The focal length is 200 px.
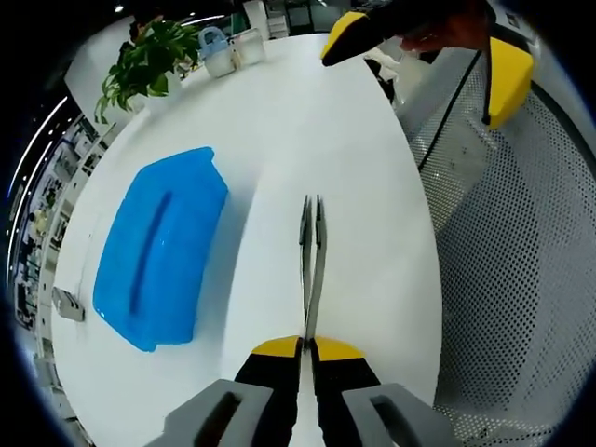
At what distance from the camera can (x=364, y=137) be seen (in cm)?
19.7

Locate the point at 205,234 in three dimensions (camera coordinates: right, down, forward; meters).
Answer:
(-0.091, -0.005, 0.156)

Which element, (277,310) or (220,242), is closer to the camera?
(277,310)

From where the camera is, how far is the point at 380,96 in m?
0.240

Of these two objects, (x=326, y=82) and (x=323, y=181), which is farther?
(x=326, y=82)

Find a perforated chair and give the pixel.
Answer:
(512, 279)

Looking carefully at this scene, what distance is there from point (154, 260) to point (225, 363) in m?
0.133

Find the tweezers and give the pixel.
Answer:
[318, 273]

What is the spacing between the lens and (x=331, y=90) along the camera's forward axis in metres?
0.258

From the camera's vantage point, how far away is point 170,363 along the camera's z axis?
0.121 m

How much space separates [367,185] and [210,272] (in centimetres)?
15.9

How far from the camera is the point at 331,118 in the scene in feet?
0.718

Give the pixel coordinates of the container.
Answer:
[159, 247]

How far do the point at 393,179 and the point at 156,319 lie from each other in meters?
0.228

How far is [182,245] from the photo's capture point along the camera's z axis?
0.127 metres

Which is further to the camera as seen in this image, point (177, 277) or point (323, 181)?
point (323, 181)

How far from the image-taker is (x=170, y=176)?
0.171 m

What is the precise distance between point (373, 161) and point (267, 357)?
0.617 feet

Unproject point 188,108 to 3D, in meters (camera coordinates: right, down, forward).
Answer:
(-0.293, -0.320, 0.333)

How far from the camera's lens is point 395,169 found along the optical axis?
0.174 metres
